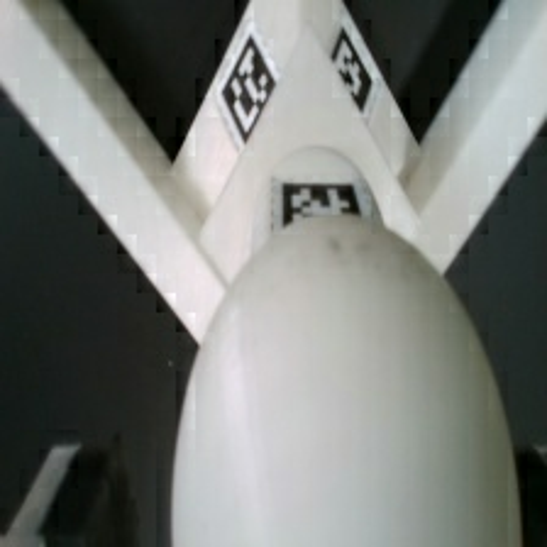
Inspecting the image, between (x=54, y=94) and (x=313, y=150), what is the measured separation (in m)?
0.104

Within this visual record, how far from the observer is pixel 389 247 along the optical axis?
2.49 inches

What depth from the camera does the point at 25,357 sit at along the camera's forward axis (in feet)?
0.689

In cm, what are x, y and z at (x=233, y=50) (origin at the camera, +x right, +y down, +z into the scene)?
(-1.9, -5.4, 16.9)

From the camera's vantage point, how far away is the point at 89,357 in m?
0.211

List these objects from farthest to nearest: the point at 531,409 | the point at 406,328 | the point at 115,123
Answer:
the point at 531,409 → the point at 115,123 → the point at 406,328

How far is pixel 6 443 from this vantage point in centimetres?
22.2

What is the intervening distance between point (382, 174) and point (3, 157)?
17.6 cm

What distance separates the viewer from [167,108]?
0.183 metres

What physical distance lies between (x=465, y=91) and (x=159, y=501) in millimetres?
209

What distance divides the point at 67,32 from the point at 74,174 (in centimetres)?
3.6

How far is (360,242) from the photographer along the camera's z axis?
0.207ft

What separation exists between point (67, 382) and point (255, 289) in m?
0.190

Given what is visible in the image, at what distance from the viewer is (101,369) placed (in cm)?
21.3

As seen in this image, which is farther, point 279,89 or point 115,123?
point 115,123

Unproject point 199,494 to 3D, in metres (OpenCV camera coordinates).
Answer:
(-0.013, 0.020, 0.062)

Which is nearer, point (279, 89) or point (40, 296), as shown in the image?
point (279, 89)

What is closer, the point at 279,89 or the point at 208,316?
the point at 279,89

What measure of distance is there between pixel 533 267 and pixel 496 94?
83mm

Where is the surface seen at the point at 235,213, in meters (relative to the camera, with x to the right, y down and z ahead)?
(-0.014, -0.011, 0.132)

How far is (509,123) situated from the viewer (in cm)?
16.0

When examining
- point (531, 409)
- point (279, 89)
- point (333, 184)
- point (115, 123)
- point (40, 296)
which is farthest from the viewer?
point (531, 409)

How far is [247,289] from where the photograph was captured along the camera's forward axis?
0.066m
